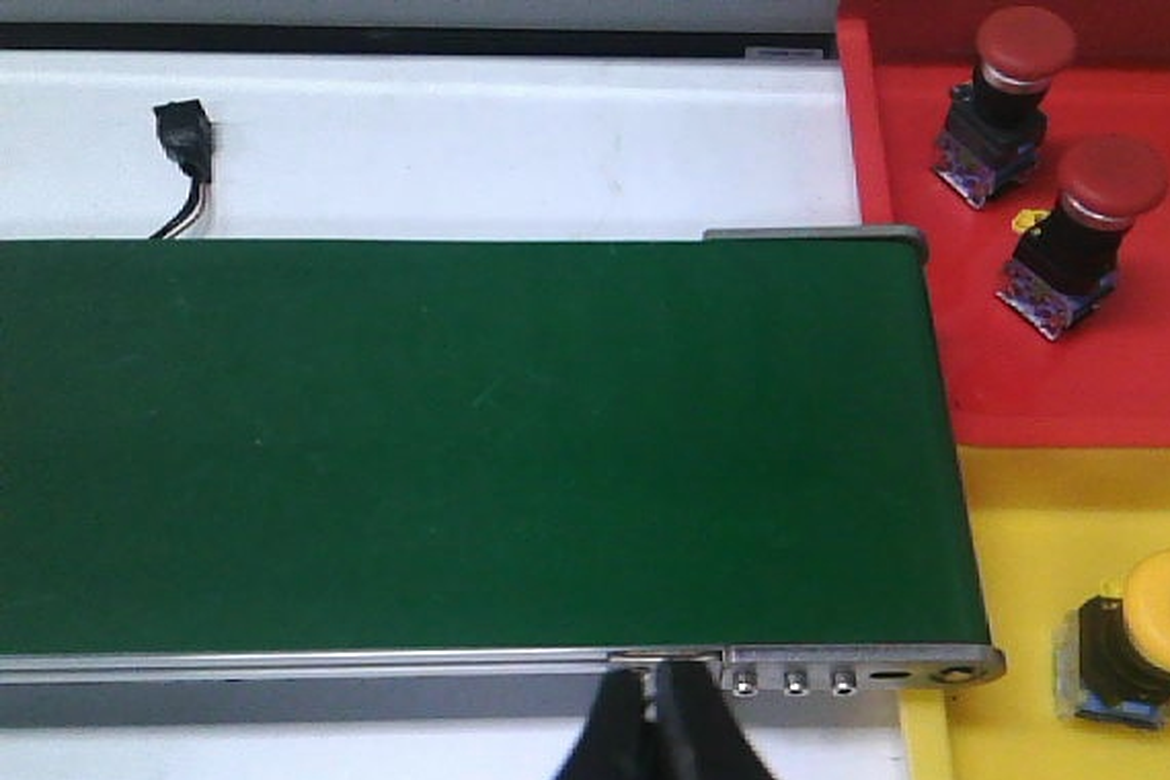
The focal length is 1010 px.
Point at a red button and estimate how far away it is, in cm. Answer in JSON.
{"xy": [1023, 42], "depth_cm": 39.0}
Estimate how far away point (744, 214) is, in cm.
45.4
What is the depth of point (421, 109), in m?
0.482
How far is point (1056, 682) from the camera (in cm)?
35.0
